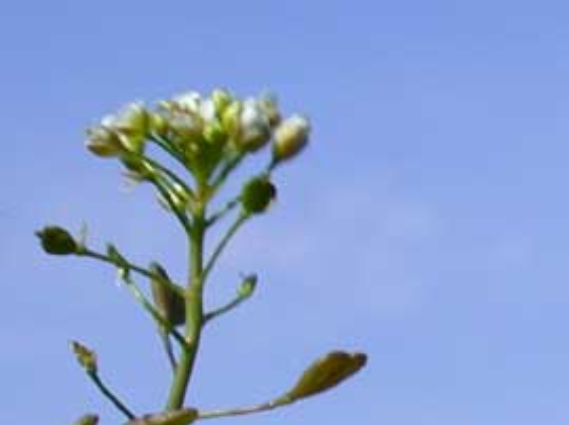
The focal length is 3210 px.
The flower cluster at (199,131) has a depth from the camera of 0.189 meters.
